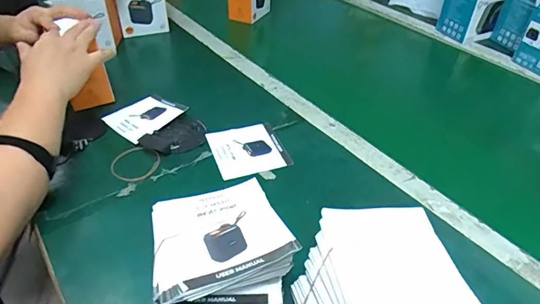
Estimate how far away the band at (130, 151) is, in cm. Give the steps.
Edges: (110, 164), (159, 163)
True size ≈ 6.8 cm
Apparent size = √((159 − 110)² + (164 − 163)²) = 49 px
Focal length ≈ 410 px
Distance from the camera = focal length × true size ÷ apparent size = 410 × 6.8 ÷ 49 = 56.9 cm
